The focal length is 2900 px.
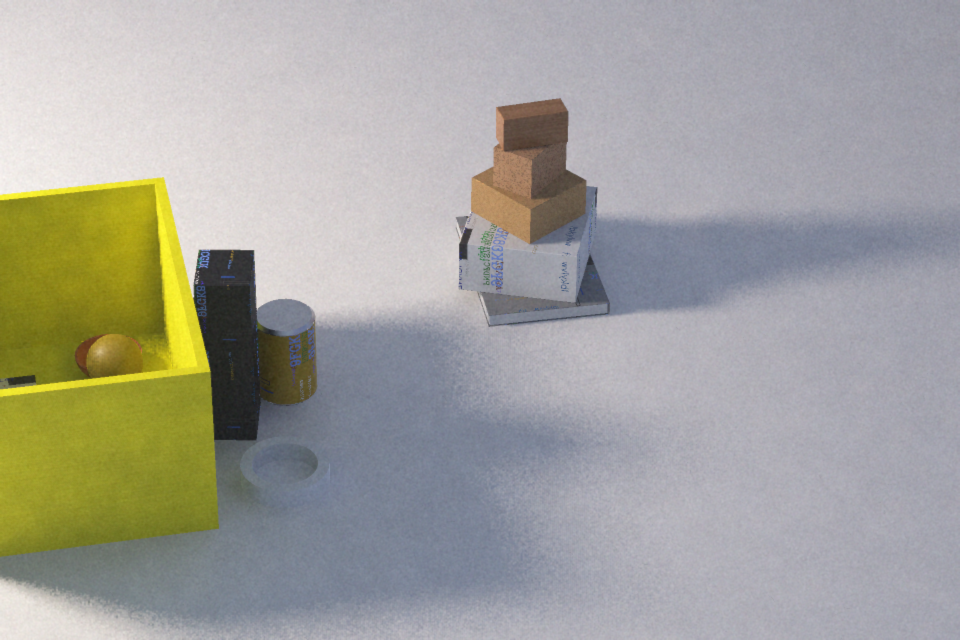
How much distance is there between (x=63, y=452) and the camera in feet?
10.379

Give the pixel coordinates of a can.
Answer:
[287,352]

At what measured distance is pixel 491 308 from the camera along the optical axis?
3.598 m

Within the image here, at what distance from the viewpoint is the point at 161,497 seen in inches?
127.08

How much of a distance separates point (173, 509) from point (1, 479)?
0.651 ft

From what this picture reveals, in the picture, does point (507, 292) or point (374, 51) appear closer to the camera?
point (507, 292)

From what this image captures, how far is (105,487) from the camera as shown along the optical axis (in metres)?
3.203

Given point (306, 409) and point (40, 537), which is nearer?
point (40, 537)

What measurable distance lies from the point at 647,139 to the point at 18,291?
936 mm

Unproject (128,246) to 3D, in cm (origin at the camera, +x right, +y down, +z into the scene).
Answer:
(-42.3, -8.9, 349.3)

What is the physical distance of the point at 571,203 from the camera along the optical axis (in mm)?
3614

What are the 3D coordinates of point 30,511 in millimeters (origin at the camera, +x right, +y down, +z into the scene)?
(-496, 211, 3200)

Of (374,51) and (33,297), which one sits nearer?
(33,297)

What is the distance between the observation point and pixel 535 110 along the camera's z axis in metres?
3.555

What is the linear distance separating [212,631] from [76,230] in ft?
1.930

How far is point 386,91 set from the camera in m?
4.057

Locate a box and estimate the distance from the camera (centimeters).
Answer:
[528,168], 355.5 centimeters

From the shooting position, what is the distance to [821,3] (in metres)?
4.275

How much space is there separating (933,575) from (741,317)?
1.719 feet
